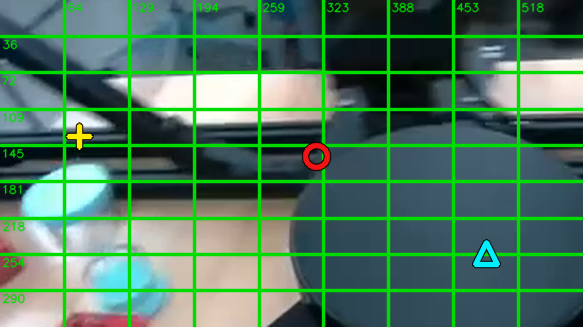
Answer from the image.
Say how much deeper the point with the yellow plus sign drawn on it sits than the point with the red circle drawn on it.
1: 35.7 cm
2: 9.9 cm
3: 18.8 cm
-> 2
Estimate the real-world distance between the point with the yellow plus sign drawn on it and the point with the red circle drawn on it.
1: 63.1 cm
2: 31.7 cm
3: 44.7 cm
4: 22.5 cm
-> 4
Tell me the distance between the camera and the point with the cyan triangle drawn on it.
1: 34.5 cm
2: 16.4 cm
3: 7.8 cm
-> 3
